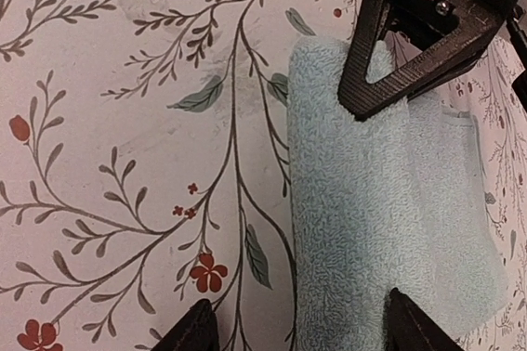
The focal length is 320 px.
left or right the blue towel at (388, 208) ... Right
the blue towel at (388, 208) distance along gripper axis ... 3.3 cm
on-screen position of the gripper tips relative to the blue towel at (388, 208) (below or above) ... Below
